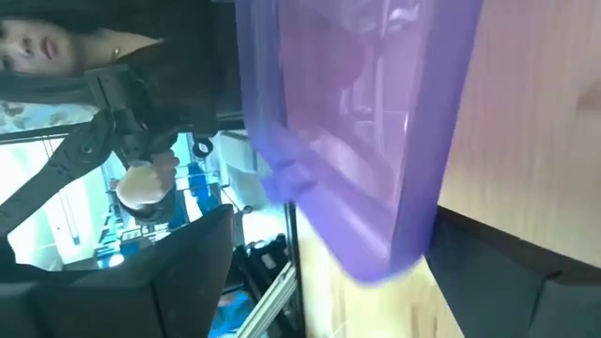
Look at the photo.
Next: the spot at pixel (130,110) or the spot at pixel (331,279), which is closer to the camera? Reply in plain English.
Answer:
Weighing the spot at pixel (130,110) against the spot at pixel (331,279) for camera distance, the nearer is the spot at pixel (331,279).
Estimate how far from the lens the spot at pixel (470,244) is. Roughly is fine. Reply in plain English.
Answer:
The spot at pixel (470,244) is at a depth of 8 centimetres.
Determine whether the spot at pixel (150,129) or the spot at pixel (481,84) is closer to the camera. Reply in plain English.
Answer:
Between the spot at pixel (150,129) and the spot at pixel (481,84), the lens is nearest to the spot at pixel (481,84).
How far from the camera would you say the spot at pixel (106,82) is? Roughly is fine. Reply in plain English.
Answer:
The distance from the camera to the spot at pixel (106,82) is 47 centimetres.
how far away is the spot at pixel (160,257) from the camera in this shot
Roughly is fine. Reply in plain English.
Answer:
From the lens, the spot at pixel (160,257) is about 7 centimetres away.
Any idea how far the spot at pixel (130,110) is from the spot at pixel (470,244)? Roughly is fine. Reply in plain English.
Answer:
As the crow flies, the spot at pixel (130,110) to the spot at pixel (470,244) is 52 centimetres.
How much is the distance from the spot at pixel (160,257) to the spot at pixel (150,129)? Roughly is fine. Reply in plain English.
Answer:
A string stretched from the spot at pixel (160,257) to the spot at pixel (150,129) would measure 50 centimetres.
